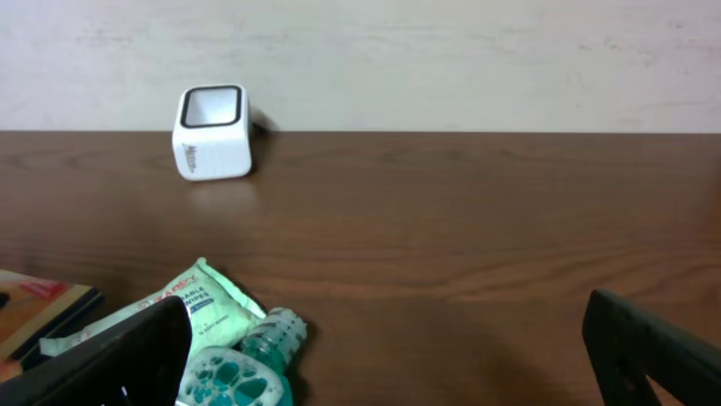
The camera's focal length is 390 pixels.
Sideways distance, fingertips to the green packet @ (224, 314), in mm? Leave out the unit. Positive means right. -110
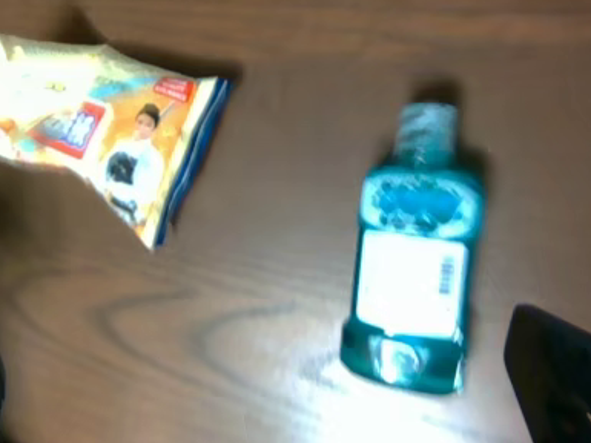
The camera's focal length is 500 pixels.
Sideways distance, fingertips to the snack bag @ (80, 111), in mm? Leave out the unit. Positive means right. -119
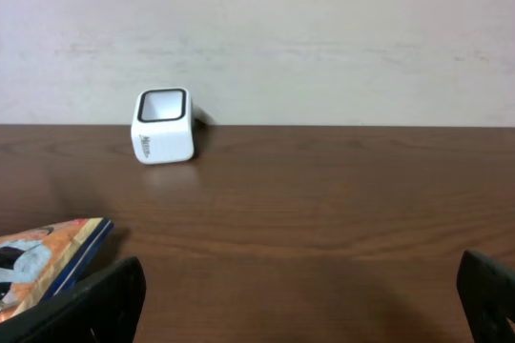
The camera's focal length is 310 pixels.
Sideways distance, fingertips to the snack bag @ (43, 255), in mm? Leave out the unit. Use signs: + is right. -207
